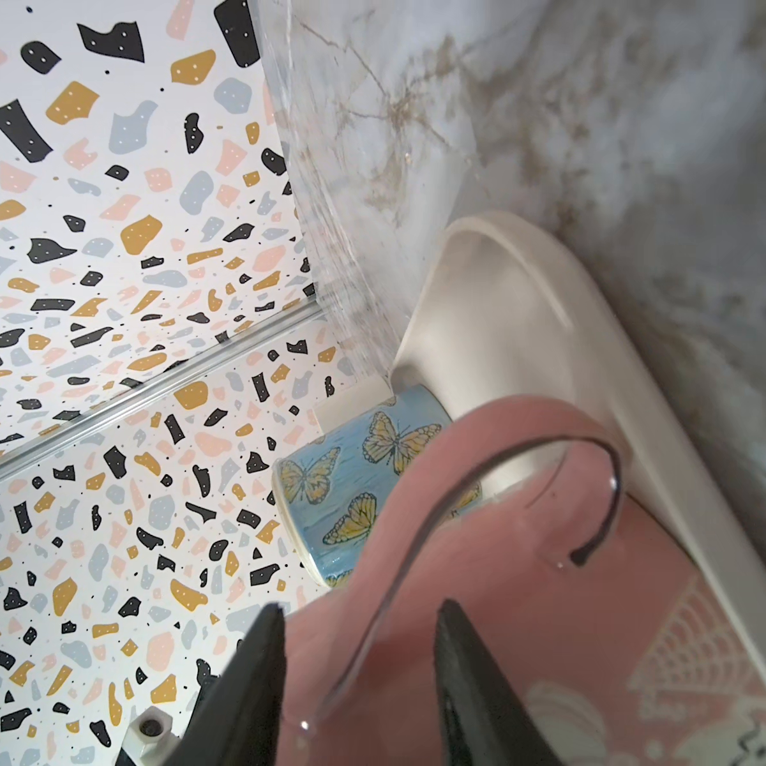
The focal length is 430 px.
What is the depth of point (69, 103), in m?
0.341
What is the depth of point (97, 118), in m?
0.361
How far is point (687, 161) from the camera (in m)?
0.067
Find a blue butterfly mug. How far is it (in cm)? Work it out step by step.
Pixel: (332, 482)
Edges: (294, 545), (392, 397)
Apparent span = √((392 - 294)² + (545 - 397)²) = 178 px
Actual span ≈ 10.4 cm
Distance from the camera = focal length × actual span / apparent span = 430 × 10.4 / 178 = 25.1 cm
